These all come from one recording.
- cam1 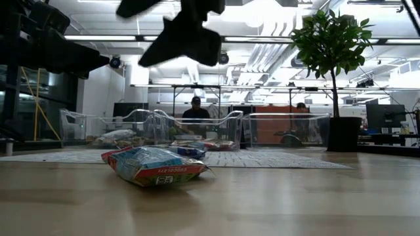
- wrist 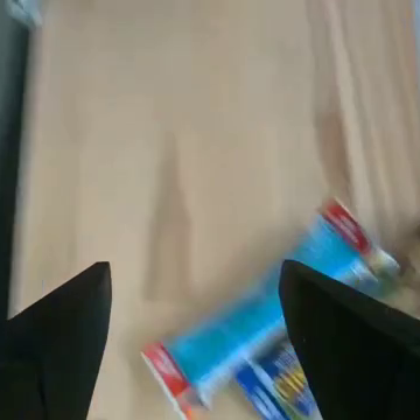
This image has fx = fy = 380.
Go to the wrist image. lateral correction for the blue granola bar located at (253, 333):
Right.
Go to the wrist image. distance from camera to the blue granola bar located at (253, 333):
19.5 cm.
